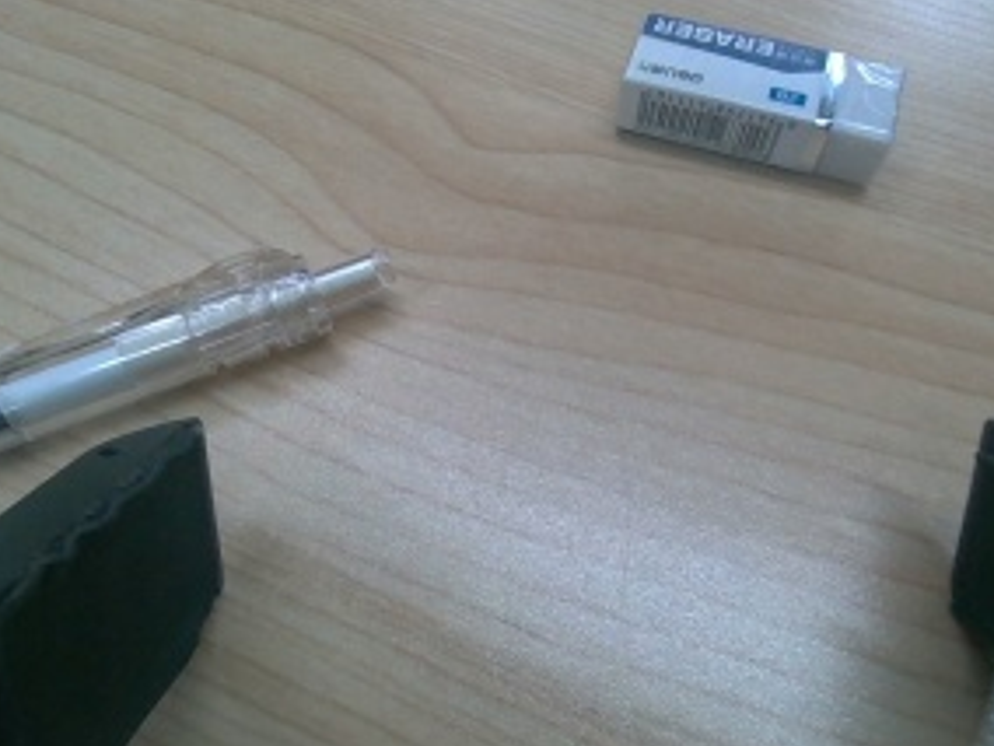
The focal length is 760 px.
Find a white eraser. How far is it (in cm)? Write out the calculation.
Pixel: (743, 96)
Edges: (629, 70), (895, 129)
Apparent span = sqrt((895 - 629)^2 + (129 - 70)^2) = 272 px
Physical span: about 4.3 cm
Depth = focal length * physical span / apparent span = 760 * 4.3 / 272 = 12.0 cm
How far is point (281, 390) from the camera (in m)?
0.110
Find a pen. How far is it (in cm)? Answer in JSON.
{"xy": [257, 306], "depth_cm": 10.5}
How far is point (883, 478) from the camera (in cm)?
10.4
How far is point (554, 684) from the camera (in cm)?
9.3
